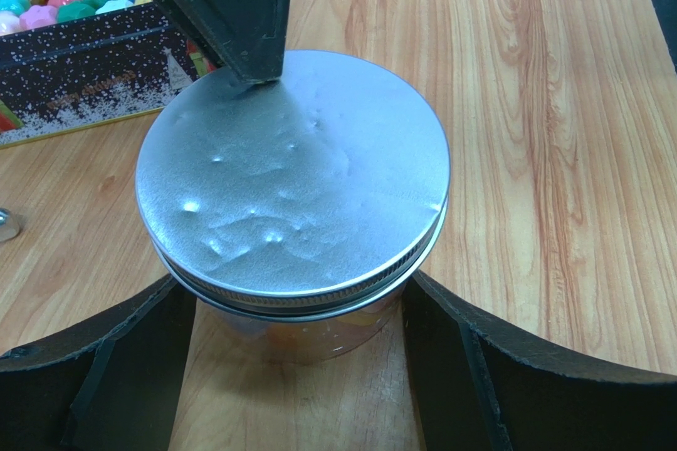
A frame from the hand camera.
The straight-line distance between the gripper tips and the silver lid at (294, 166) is 59 mm.
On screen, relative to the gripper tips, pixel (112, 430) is lower.
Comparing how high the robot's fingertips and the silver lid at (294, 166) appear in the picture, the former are lower.
